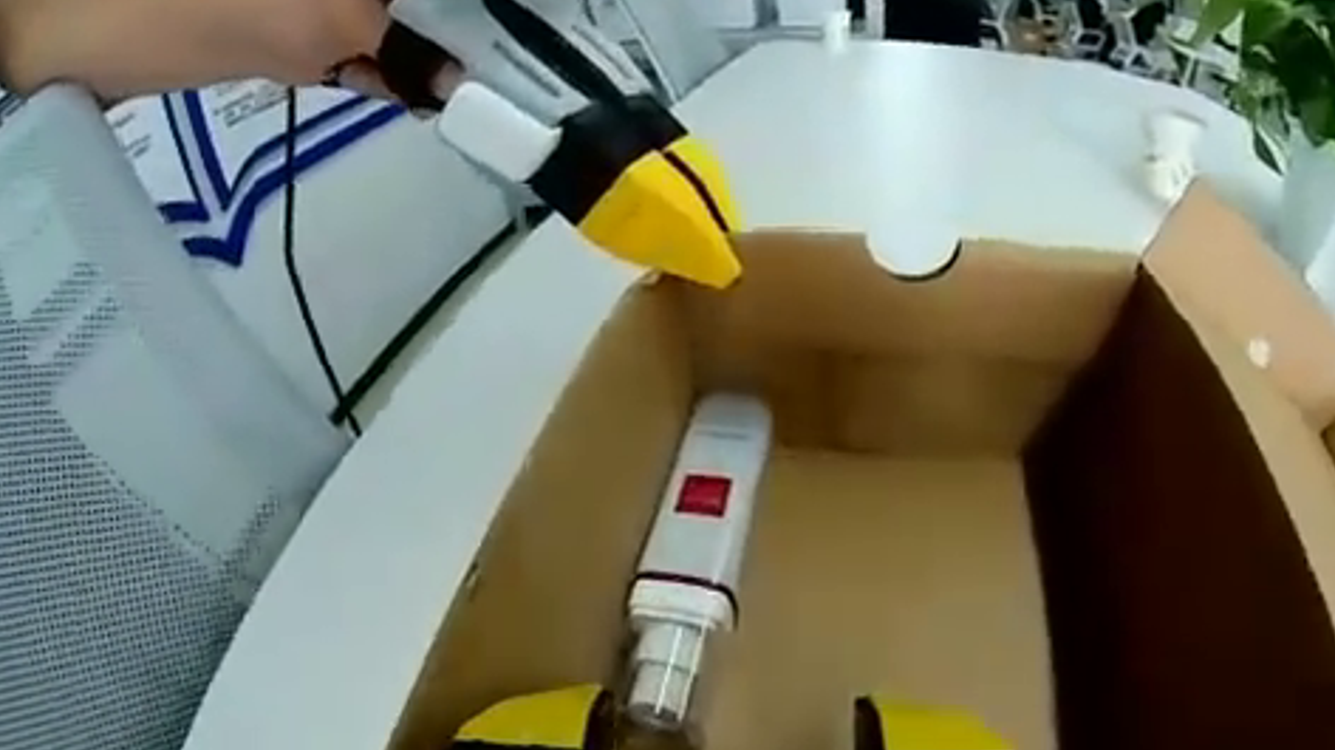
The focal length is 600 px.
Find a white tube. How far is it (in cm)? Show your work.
Location: (685, 550)
Opposite edges: (644, 546), (739, 575)
Size in the image = sqrt((739 - 644)^2 + (575 - 546)^2) = 99 px
Physical size ≈ 2.8 cm
Distance from the camera = focal length * physical size / size in the image = 600 * 2.8 / 99 = 17.0 cm
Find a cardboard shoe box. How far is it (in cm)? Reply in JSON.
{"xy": [1220, 508], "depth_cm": 10.2}
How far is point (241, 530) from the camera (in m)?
0.207
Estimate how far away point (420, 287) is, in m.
1.777
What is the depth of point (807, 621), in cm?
17.2
